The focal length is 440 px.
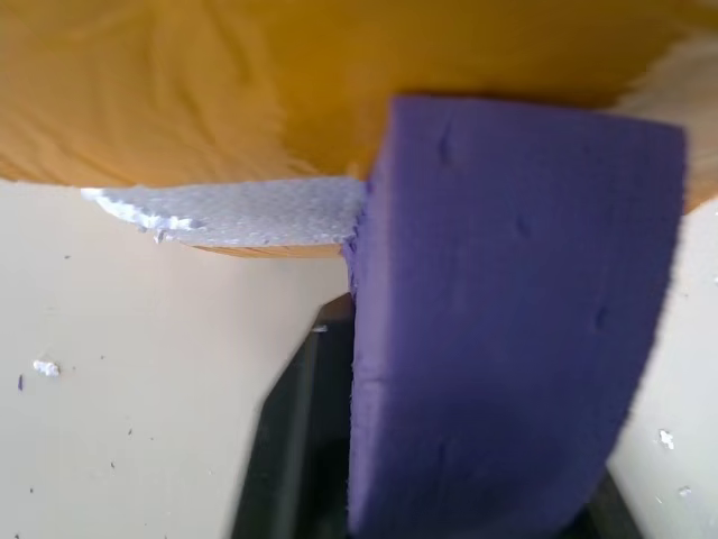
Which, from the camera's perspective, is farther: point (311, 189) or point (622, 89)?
point (311, 189)

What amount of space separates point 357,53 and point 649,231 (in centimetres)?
3.4

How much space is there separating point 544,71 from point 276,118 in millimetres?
27

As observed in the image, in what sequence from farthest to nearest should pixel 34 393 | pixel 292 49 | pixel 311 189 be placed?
pixel 34 393
pixel 311 189
pixel 292 49

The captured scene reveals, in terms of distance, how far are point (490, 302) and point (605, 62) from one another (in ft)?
0.08

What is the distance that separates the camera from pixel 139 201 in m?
0.07

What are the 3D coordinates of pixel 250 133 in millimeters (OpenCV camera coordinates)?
(-13, -16, 51)

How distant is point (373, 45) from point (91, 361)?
0.593 ft

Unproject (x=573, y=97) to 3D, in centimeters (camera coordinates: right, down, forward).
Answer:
(2.0, -1.6, 4.1)

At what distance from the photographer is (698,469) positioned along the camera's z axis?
0.17m

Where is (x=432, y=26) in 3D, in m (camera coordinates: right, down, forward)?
(0.005, -0.018, 0.033)

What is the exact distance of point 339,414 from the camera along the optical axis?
0.06 meters

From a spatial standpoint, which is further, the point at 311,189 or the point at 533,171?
the point at 311,189

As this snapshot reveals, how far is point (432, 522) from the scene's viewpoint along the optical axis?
5.3 cm

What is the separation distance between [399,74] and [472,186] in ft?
0.04

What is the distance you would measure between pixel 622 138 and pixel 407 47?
2.3 cm

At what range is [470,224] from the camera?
1.69 inches

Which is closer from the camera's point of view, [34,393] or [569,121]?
[569,121]

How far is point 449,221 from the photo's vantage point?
4.3 cm

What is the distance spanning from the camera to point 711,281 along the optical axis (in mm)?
170

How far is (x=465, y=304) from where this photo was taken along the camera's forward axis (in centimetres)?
4.6

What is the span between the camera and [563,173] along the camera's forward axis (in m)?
0.04

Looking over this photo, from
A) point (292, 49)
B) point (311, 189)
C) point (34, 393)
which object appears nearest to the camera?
point (292, 49)
